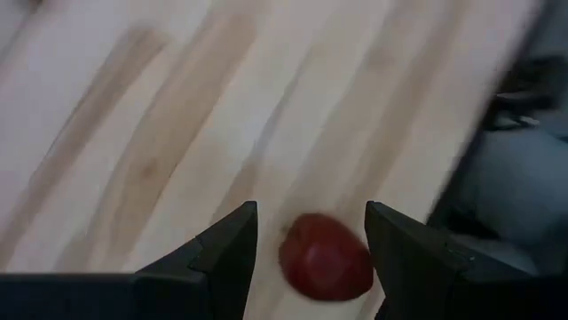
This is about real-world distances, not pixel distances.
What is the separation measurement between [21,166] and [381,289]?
1.053ft

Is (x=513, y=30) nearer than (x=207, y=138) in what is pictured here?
No

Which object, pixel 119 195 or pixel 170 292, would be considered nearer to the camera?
pixel 170 292

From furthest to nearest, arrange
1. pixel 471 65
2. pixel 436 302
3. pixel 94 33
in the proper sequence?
1. pixel 471 65
2. pixel 94 33
3. pixel 436 302

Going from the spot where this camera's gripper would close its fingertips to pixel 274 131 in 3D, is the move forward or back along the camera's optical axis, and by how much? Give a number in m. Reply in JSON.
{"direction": "forward", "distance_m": 0.139}

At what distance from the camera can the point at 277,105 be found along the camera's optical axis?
247mm

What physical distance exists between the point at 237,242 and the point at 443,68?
28.9 cm

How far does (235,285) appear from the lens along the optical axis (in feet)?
0.250

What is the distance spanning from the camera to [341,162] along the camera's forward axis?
26.4cm

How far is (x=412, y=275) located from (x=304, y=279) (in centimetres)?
14.3

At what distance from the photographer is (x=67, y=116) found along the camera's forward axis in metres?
0.212

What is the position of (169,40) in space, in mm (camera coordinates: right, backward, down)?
(-92, -225, -96)

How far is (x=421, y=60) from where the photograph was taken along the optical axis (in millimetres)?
276

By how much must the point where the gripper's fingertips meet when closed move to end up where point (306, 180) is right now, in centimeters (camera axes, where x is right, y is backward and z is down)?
(0.8, -14.8, -0.4)

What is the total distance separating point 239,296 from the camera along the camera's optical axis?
3.15 inches

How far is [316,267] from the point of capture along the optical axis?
0.203 meters

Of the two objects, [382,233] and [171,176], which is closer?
[382,233]

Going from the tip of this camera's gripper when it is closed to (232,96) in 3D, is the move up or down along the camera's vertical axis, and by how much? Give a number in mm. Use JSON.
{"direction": "up", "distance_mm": 74}

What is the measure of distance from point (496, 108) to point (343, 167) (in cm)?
18.2

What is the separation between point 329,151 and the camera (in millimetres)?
261

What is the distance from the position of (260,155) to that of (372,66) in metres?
0.132

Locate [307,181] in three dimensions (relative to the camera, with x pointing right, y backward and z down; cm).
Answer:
(1.9, -25.8, 1.7)

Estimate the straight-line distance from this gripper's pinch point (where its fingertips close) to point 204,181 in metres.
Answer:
0.150

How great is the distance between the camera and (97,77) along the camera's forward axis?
0.705ft

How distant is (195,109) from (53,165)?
0.112 m

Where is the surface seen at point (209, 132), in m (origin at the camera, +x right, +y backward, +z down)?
(-0.064, -0.236, -0.025)

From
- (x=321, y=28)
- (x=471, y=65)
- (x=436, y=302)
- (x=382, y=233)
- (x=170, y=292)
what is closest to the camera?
(x=170, y=292)
